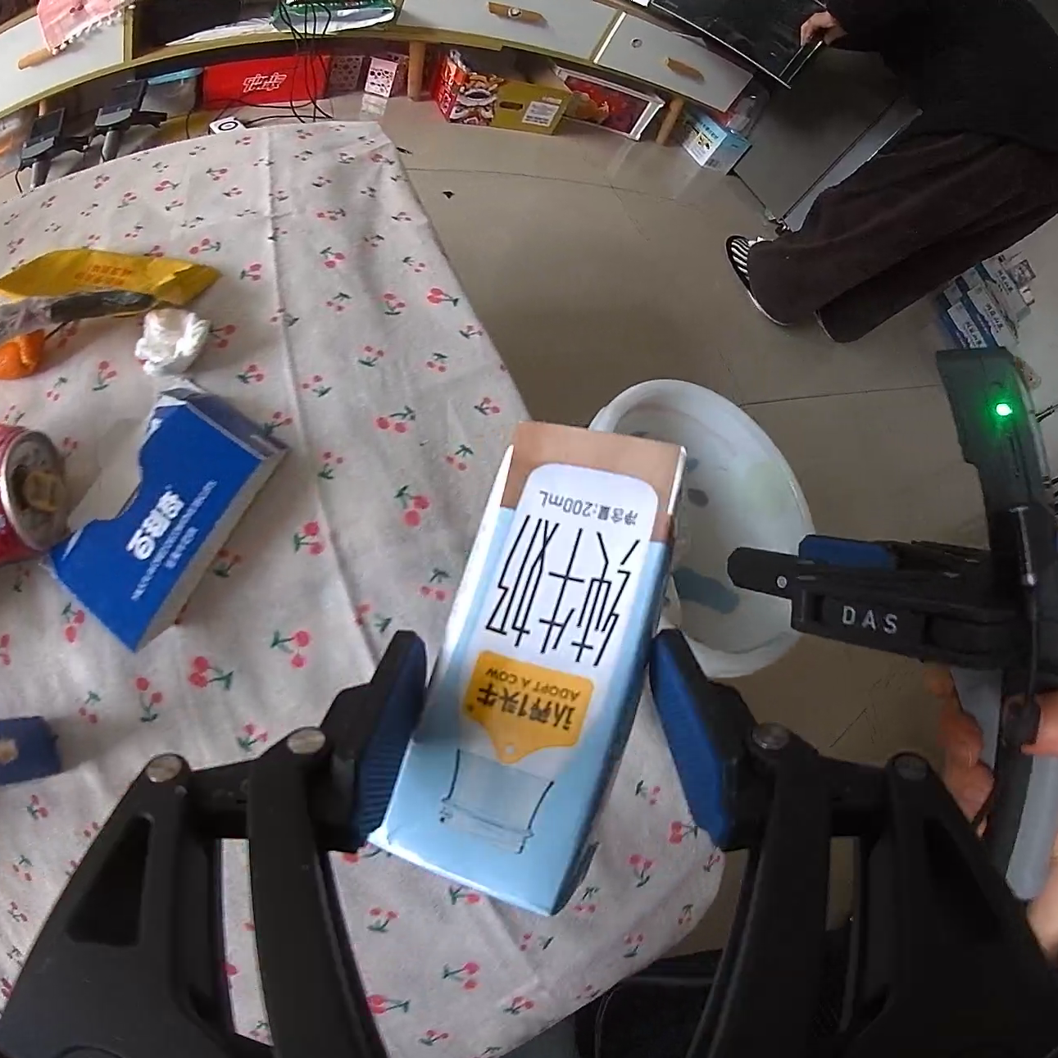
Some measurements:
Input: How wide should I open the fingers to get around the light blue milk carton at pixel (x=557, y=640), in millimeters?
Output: Maybe 45 mm.
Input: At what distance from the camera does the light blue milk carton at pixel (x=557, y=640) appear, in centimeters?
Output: About 10.3 cm from the camera.
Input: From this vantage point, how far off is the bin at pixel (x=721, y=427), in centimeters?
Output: Its depth is about 33.7 cm.
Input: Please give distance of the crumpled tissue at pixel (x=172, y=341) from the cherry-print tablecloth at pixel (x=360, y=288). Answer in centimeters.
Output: Just about 10.2 cm.
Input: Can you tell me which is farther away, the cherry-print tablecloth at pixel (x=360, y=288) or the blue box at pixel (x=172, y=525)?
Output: It's the cherry-print tablecloth.
